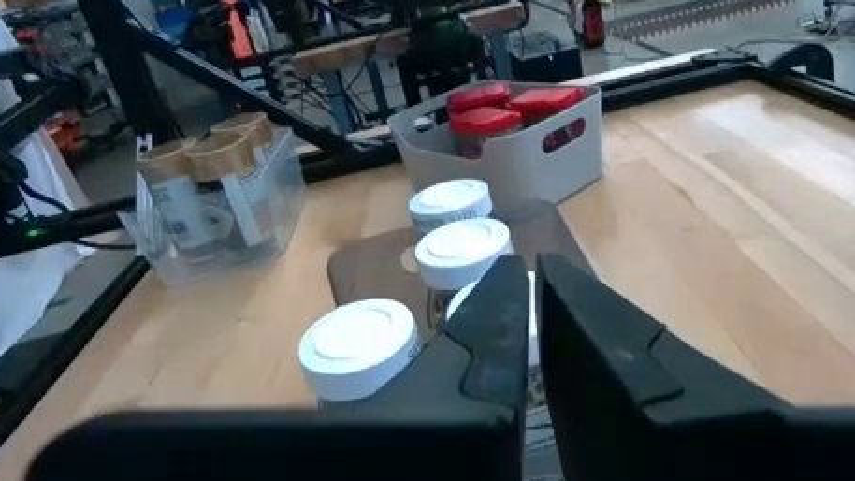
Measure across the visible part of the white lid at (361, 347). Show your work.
Actual size: about 4.2 cm
Endpoints: (306, 375), (415, 321)
Apparent size = sqrt((415 - 306)^2 + (375 - 321)^2) = 122 px
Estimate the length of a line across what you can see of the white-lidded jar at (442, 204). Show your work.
Actual size: about 4.3 cm
Endpoints: (409, 214), (489, 192)
Apparent size = sqrt((489 - 409)^2 + (214 - 192)^2) = 83 px
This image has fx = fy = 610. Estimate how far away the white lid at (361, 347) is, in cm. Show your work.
Depth = focal length * actual size / apparent size = 610 * 4.2 / 122 = 21.0 cm
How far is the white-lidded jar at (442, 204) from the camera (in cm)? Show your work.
Depth = focal length * actual size / apparent size = 610 * 4.3 / 83 = 31.6 cm
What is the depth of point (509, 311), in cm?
8.1
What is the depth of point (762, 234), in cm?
42.8
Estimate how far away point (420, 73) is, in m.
0.724
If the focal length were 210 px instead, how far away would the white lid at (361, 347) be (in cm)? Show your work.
Depth = focal length * actual size / apparent size = 210 * 4.2 / 122 = 7.2 cm
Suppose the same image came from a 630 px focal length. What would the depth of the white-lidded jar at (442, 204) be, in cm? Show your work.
Depth = focal length * actual size / apparent size = 630 * 4.3 / 83 = 32.6 cm
